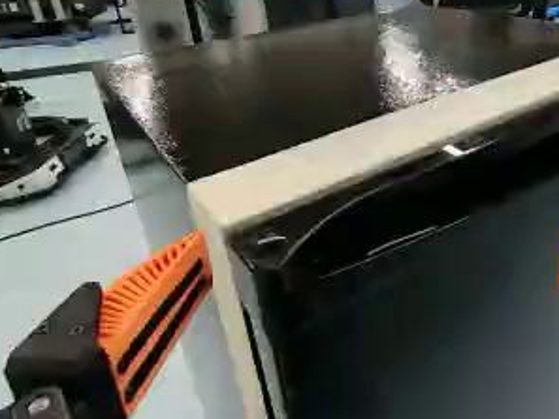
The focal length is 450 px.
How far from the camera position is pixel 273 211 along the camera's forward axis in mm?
192

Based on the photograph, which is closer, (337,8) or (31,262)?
(31,262)

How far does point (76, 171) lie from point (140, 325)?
86.41 inches

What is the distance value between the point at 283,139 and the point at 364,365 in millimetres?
118

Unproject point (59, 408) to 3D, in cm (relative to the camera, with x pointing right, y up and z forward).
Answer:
(-4.9, -4.5, 12.4)

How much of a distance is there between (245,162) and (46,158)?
6.692 ft

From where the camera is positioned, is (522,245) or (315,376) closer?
(315,376)

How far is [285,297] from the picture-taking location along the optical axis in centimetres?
17.2

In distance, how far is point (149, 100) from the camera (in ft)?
1.089

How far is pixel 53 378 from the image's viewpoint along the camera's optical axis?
0.129m

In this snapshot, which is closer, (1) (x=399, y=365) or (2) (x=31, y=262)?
(1) (x=399, y=365)

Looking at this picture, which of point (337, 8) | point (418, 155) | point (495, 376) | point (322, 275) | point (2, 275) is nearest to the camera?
point (322, 275)

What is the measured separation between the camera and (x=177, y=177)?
0.772ft

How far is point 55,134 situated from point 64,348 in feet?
7.741

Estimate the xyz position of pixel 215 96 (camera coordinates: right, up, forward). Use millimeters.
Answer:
(-43, 79, 323)

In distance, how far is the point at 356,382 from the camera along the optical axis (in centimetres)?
21.3

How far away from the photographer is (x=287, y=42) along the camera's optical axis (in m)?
0.444

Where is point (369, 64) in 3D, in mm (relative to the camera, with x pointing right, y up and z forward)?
(71, 116, 346)

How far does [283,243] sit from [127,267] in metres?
1.421

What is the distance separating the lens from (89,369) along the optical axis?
0.132m

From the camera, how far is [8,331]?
137.3 cm

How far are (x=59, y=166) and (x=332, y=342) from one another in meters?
2.104

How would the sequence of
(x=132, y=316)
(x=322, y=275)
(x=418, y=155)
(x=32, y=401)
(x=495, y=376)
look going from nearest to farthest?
(x=32, y=401), (x=132, y=316), (x=322, y=275), (x=418, y=155), (x=495, y=376)
